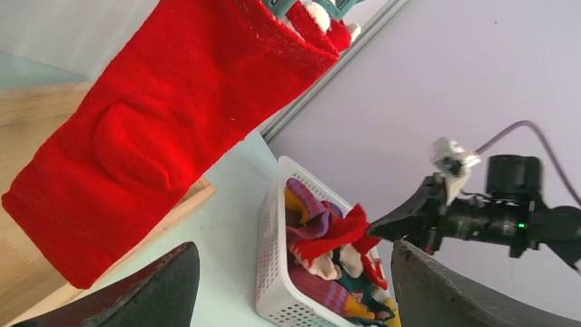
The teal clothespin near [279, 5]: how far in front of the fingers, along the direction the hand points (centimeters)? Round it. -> 12 cm along the approach axis.
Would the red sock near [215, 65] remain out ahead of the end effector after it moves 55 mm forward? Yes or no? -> yes
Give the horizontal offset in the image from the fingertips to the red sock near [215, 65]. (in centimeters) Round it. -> Something like 4 cm to the left.
